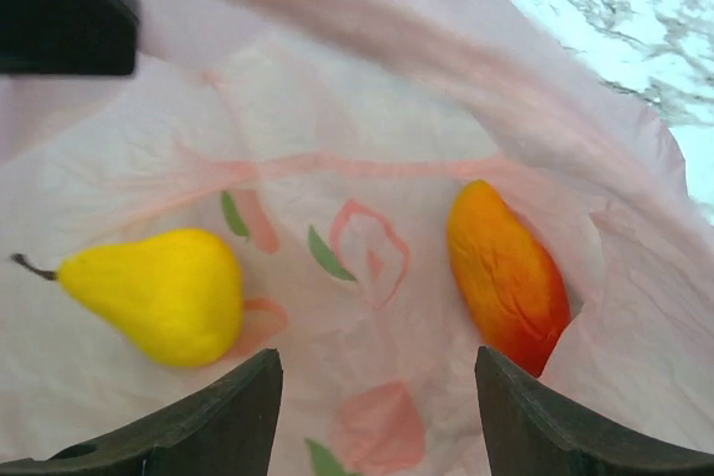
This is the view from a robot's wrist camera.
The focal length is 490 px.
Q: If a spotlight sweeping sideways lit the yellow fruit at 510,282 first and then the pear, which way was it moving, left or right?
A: Left.
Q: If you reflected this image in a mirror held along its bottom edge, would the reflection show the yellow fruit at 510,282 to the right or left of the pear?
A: Right.
